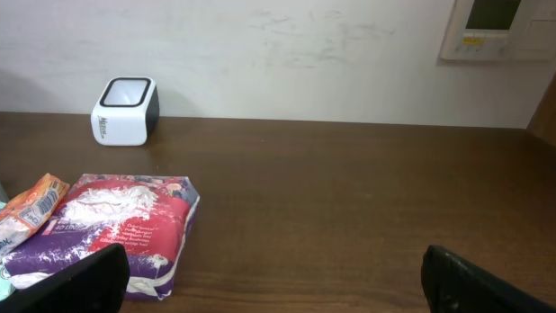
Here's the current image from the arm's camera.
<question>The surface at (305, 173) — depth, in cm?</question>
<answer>45.3 centimetres</answer>
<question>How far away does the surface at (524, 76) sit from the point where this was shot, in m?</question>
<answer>0.598 metres</answer>
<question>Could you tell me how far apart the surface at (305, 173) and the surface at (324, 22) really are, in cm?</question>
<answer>29.1 centimetres</answer>
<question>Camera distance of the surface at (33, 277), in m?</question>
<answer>0.230 metres</answer>
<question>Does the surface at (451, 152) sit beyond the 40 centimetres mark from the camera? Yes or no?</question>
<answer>yes</answer>
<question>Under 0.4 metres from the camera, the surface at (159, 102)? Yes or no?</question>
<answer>no</answer>
